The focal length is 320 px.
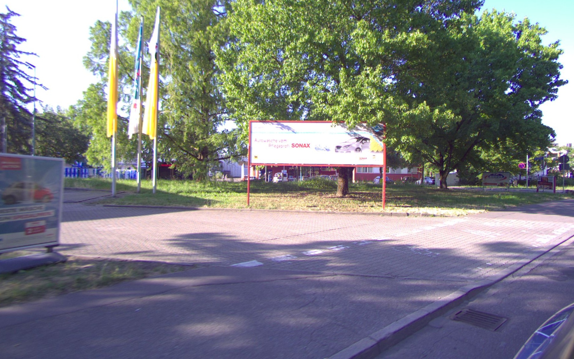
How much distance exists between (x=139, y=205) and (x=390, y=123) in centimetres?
988

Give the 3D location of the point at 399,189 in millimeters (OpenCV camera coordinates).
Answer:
(7611, 633, 21473)

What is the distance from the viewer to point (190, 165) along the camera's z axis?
1877 centimetres

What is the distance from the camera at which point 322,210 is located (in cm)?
1135

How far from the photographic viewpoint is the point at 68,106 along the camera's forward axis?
57.2ft

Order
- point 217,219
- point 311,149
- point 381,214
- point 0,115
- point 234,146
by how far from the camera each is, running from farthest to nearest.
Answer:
1. point 0,115
2. point 234,146
3. point 311,149
4. point 381,214
5. point 217,219

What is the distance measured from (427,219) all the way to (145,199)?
10.8 metres

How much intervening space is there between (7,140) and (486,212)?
99.1 ft

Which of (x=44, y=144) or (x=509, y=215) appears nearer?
(x=509, y=215)

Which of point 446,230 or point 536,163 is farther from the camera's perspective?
point 536,163

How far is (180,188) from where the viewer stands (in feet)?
53.4

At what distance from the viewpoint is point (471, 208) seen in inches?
475

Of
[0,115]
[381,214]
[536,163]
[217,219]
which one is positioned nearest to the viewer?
[217,219]

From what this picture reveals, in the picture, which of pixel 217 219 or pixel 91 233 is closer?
pixel 91 233

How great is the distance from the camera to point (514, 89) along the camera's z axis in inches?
885

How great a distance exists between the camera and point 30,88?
25.8 meters

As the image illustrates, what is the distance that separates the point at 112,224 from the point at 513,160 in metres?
46.4

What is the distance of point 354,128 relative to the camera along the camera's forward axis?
11810 millimetres

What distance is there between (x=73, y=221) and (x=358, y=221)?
7956mm

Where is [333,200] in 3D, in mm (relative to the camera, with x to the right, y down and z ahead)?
(2025, 890, 13916)

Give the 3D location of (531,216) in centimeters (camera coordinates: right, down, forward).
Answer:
(853, 124, 1105)

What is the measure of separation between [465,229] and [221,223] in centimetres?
662

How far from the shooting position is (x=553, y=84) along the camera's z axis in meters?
19.0
